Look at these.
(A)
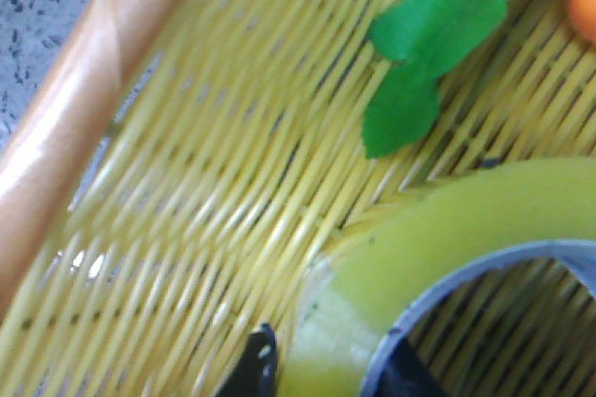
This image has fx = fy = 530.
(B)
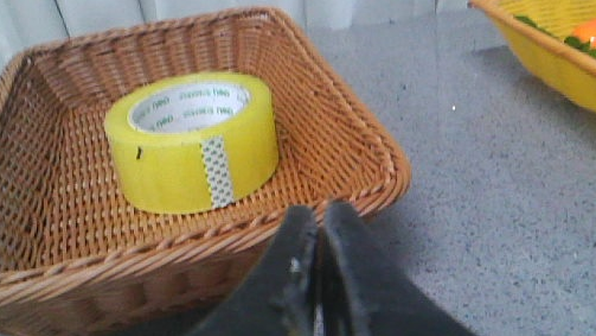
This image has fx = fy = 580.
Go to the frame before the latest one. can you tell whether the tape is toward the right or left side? right
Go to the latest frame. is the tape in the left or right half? left
